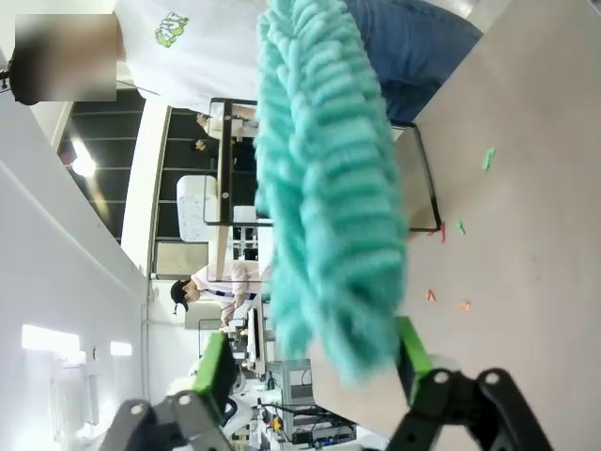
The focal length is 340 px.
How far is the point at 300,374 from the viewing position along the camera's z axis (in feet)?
8.044

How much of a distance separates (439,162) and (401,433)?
0.501m

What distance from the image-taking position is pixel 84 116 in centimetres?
416.0

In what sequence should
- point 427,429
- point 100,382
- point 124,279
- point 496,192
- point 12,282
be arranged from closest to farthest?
1. point 427,429
2. point 496,192
3. point 12,282
4. point 100,382
5. point 124,279

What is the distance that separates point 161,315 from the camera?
4.949 metres

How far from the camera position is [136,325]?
460.8 cm

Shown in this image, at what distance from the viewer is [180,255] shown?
5.093 m

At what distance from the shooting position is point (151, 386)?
476.3 centimetres

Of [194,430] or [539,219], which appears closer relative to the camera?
[194,430]

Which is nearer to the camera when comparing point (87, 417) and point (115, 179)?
point (87, 417)

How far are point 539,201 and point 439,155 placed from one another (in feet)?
0.698

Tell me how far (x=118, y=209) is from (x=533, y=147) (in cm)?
506.6

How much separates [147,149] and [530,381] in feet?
17.252

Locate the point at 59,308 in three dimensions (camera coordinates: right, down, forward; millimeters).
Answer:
(-2209, 696, 2477)

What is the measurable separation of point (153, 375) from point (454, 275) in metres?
5.541

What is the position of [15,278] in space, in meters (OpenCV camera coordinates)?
(-2.129, 0.343, 1.850)

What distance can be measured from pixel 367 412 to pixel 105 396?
3.753 metres

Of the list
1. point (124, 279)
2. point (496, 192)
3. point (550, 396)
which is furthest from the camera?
point (124, 279)

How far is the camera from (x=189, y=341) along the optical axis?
198.51 inches

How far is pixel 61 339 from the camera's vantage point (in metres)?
2.426

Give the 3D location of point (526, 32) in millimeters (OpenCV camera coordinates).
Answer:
(283, -252, 303)

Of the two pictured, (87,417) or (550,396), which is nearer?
(550,396)

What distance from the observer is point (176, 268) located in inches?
198.91
